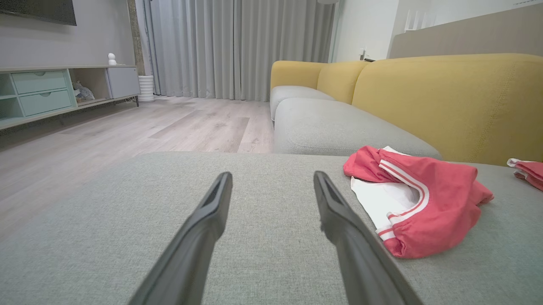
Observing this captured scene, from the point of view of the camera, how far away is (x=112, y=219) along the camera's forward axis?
0.255 meters

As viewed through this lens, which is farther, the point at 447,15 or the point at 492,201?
the point at 447,15

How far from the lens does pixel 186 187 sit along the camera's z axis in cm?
32.8

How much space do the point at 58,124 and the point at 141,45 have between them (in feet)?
5.073

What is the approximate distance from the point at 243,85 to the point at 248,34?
0.791 m

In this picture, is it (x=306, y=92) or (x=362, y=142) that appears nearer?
(x=362, y=142)

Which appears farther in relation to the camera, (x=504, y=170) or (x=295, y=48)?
(x=295, y=48)

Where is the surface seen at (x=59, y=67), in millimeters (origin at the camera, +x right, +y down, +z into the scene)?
(-1625, -726, 1491)

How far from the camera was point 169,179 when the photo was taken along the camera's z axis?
34.8cm

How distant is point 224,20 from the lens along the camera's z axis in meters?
3.168

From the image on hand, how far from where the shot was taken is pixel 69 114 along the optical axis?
2092 mm

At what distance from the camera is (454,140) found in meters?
0.725

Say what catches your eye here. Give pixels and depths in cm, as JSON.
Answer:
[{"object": "yellow backrest", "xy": [446, 101], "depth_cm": 77.4}]

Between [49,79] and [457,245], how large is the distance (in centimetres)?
237.4

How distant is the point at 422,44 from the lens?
4.389 ft

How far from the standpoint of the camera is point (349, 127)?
0.798 m

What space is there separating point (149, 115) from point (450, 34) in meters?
2.620

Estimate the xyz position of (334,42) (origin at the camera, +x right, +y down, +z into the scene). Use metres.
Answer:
(0.949, -1.831, 3.128)
